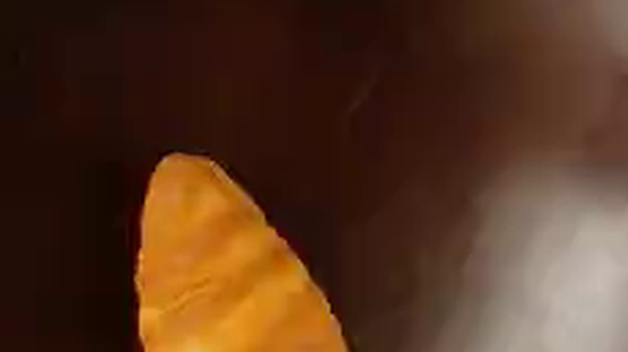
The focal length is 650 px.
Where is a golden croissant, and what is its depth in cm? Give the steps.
Position in the image: (238, 328)
Edge pixels: (144, 347), (339, 330)
Size in pixels = √((339 - 144)² + (347 - 330)²) = 196 px
Actual size ≈ 6.5 cm
Depth = focal length × actual size / size in pixels = 650 × 6.5 / 196 = 21.6 cm
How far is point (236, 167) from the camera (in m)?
0.242
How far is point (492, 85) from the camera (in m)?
0.257
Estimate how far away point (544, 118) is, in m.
0.262
